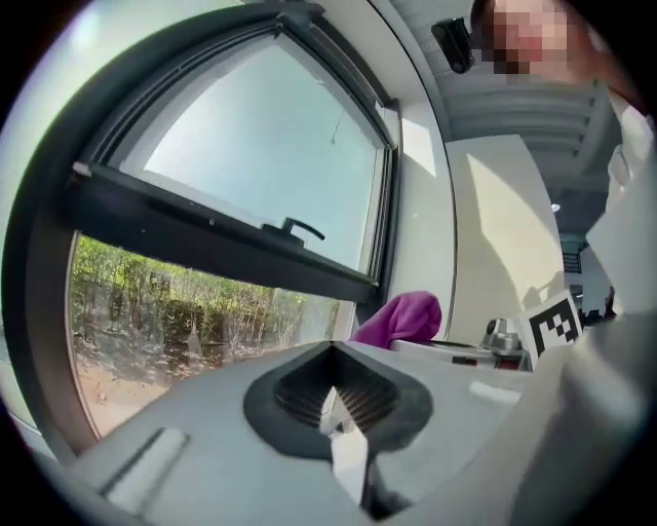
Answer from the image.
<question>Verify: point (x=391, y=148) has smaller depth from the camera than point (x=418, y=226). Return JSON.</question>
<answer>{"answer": false}</answer>
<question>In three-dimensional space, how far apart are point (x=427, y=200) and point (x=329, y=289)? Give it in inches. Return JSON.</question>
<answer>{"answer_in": 24.1}</answer>
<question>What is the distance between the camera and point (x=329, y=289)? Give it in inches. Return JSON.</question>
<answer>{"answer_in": 18.7}</answer>
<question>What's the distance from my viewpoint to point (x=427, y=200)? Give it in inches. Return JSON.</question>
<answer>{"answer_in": 24.5}</answer>
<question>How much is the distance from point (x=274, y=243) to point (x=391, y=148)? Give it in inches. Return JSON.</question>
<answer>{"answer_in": 36.2}</answer>
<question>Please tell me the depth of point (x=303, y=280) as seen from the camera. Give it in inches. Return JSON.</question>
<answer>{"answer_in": 15.7}</answer>
